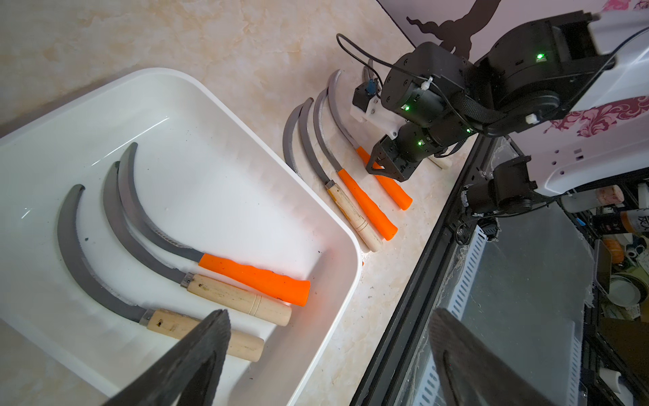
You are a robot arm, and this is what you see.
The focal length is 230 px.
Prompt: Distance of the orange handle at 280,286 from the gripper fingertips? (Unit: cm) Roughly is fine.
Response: The gap is 23 cm.

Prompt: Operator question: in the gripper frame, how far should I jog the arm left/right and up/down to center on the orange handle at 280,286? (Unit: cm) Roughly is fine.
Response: In gripper coordinates, pointing the fingers straight at the orange handle at 280,286 calls for a shift of 6 cm to the left and 15 cm down.

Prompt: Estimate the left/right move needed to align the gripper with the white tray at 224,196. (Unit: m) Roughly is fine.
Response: For the white tray at 224,196: 0.14 m to the left.

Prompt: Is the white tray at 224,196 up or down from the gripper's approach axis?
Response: In the gripper's frame, the vertical direction toward the white tray at 224,196 is down.

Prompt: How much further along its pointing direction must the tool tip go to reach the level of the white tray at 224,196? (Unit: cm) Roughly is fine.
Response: 22 cm ahead.

